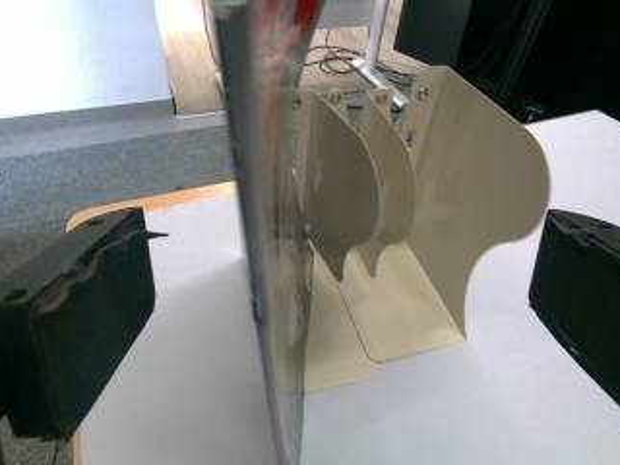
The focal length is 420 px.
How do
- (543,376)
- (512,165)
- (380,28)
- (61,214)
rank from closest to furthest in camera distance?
(512,165) < (543,376) < (61,214) < (380,28)

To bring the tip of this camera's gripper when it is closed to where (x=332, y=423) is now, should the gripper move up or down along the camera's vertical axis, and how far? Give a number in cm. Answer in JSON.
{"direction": "down", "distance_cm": 13.0}

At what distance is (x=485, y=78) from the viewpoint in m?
1.850

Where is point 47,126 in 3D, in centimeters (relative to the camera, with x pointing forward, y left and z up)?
(163.0, 101.4, 40.8)

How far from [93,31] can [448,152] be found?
5.168ft

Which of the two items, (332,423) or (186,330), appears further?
(186,330)

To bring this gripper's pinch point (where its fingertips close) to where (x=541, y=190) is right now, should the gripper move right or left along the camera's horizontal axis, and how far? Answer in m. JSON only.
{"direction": "right", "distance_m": 0.127}

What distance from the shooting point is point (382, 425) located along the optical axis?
289 mm

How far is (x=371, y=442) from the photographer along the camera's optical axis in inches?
11.08

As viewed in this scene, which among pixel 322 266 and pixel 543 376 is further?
pixel 322 266

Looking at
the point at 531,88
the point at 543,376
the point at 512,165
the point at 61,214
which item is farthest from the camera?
the point at 531,88

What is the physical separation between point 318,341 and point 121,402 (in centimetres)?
14.7

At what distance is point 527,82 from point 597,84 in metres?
0.290

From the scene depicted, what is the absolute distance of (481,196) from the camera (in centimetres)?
30.0

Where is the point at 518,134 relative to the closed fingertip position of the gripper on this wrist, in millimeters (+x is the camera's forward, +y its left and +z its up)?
(148, -119, 63)

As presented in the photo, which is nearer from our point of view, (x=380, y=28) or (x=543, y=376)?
(x=543, y=376)

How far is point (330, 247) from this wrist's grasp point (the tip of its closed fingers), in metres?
0.234

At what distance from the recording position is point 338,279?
0.354 meters

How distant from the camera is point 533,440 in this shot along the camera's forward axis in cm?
28.8

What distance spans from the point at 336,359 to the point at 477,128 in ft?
0.652

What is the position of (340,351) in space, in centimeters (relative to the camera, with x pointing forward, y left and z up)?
(32.7, -2.4, -9.3)

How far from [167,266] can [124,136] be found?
148.0 centimetres

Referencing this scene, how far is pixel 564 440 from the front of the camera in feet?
0.949

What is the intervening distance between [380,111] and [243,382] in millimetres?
225

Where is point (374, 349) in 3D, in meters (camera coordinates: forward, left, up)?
(0.330, -0.051, -0.092)

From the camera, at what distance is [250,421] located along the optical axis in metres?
0.288

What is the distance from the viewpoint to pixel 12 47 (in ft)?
4.638
